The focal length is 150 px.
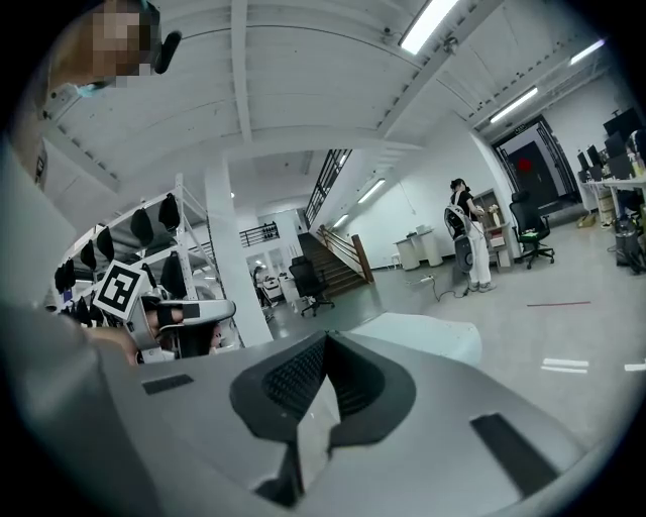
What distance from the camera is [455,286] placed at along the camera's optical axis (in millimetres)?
2085

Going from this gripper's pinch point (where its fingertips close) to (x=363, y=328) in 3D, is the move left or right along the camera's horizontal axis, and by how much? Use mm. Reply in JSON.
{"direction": "right", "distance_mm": 200}

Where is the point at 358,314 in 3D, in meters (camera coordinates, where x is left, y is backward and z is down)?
(-0.431, -2.015, 0.789)

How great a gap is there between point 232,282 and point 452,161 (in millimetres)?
3932

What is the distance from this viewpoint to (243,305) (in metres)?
1.255

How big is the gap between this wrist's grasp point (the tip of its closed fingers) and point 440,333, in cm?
60.1

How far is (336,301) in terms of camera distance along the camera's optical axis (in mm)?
3095

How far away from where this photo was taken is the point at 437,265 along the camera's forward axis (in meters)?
2.778

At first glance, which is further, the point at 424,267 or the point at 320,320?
the point at 424,267

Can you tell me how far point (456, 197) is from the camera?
1.597 m

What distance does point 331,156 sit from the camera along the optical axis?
392.4cm

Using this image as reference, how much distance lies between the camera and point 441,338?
0.431 meters

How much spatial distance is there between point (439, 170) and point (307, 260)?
11.073 feet

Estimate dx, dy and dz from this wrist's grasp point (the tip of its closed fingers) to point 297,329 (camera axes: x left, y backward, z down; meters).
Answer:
(0.467, -2.136, 1.081)

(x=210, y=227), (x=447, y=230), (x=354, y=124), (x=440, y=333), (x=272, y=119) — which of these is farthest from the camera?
(x=447, y=230)

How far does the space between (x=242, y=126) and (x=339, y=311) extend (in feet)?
9.269

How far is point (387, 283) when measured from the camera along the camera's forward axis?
313.1 centimetres

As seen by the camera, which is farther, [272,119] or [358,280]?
[358,280]

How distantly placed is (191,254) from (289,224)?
9.784 feet

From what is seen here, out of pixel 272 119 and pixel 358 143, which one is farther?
pixel 358 143

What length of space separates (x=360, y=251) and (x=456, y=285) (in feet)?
7.414

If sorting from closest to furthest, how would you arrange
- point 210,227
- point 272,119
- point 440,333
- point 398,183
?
1. point 440,333
2. point 210,227
3. point 272,119
4. point 398,183

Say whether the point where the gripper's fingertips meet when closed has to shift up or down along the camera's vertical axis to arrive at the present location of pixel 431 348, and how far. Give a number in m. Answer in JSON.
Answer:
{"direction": "down", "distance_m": 0.253}

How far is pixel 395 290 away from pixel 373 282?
119.4 cm

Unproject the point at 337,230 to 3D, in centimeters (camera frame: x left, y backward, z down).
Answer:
(-36.8, -550.2, -97.1)

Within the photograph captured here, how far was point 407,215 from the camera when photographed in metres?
3.599

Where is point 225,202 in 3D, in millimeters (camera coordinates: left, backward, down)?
(1024, -1323, -552)
